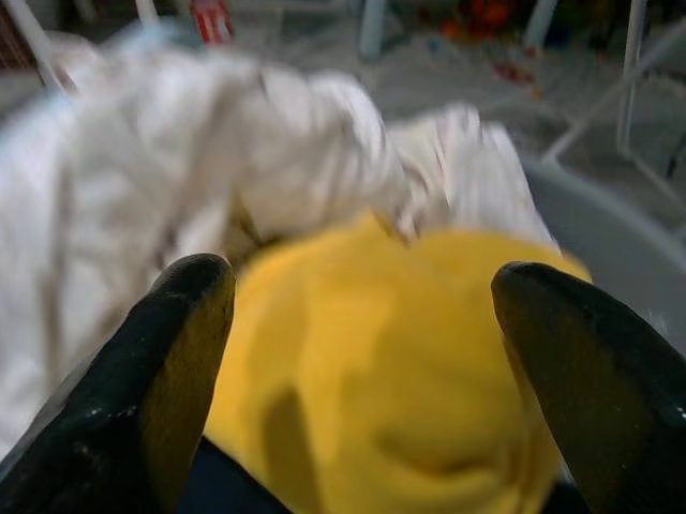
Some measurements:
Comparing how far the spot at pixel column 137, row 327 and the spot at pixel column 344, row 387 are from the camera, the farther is the spot at pixel column 344, row 387.
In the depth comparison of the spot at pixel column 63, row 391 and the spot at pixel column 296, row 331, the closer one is the spot at pixel column 63, row 391.
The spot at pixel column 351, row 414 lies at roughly 11.3 cm from the camera.
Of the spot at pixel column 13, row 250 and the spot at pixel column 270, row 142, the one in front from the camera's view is the spot at pixel column 13, row 250.
